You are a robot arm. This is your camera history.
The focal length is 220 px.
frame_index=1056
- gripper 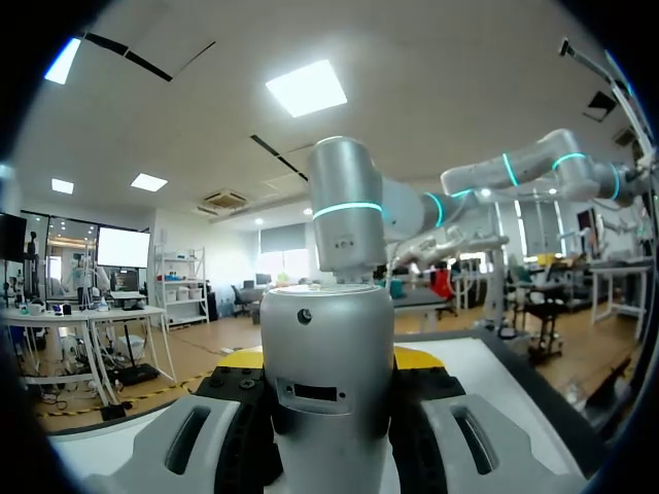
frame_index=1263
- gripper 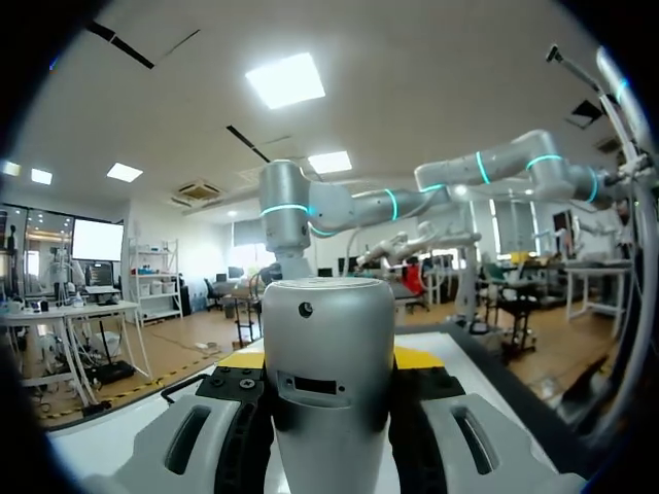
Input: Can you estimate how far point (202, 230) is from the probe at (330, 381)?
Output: roughly 595 centimeters
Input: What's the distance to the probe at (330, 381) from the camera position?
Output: roughly 7 centimeters
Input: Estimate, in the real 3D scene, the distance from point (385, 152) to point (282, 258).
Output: roughly 314 centimeters
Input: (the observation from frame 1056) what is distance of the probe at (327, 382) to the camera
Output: roughly 6 centimeters
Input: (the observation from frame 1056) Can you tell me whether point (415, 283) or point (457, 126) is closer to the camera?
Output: point (457, 126)
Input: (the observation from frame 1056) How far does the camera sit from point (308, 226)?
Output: roughly 523 centimeters
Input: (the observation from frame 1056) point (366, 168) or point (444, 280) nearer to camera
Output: point (366, 168)
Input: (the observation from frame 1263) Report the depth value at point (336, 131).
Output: roughly 242 centimeters
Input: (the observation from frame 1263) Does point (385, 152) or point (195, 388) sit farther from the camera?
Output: point (385, 152)
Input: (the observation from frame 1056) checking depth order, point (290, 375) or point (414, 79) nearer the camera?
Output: point (290, 375)
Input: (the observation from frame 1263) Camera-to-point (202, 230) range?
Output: roughly 489 centimeters
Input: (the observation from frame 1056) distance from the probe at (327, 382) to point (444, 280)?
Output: roughly 415 centimeters
